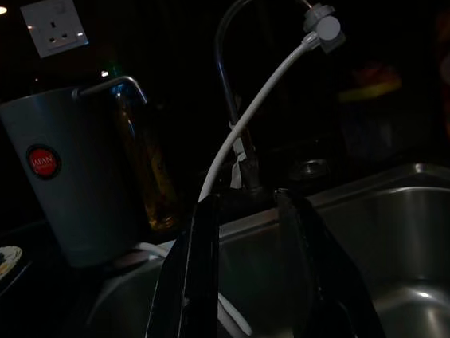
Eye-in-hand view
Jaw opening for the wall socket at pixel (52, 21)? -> Roughly 0.086 metres.
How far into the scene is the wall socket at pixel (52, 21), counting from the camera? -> Roughly 0.531 metres.
